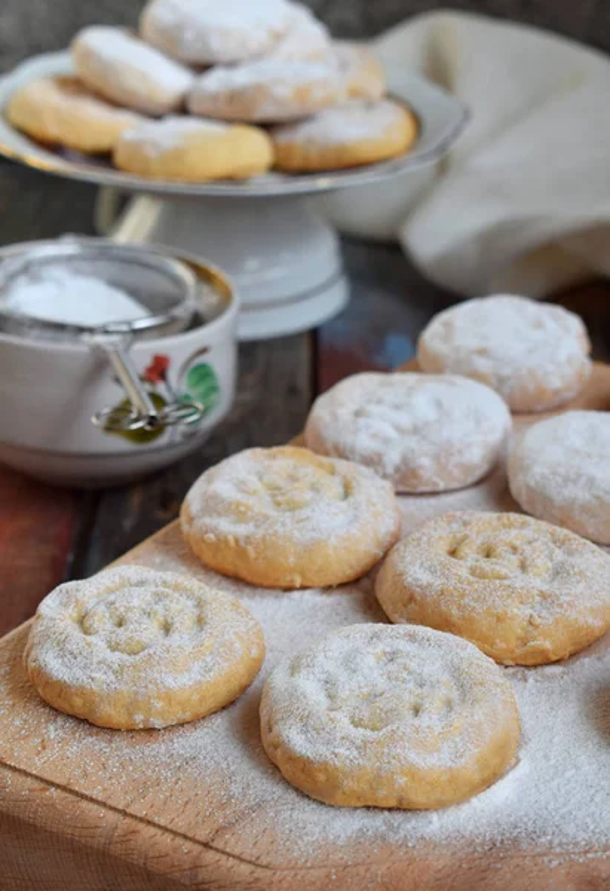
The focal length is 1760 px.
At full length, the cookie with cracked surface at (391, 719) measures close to 0.06 m.
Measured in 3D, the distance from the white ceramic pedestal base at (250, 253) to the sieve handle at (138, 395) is 0.20 m.
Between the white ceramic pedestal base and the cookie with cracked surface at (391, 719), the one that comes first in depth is the cookie with cracked surface.
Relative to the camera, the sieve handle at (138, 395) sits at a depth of 0.55 m.
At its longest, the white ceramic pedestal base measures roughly 0.11 m.
